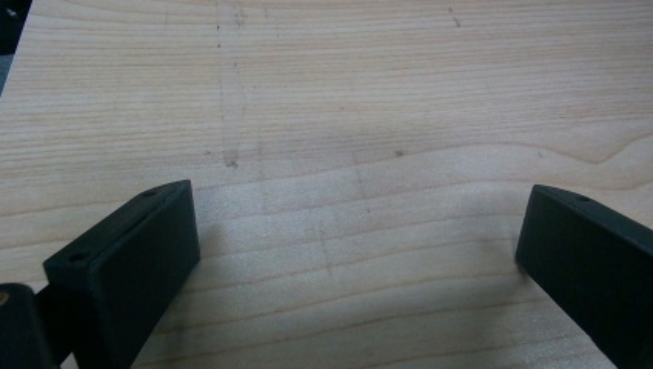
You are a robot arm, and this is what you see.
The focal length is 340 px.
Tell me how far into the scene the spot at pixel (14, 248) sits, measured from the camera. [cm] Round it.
10 cm
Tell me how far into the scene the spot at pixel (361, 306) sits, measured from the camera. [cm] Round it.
9 cm
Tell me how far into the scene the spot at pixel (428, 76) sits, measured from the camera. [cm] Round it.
13 cm
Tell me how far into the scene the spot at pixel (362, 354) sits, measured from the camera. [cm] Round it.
9 cm
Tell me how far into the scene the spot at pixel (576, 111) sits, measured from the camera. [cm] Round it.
12 cm
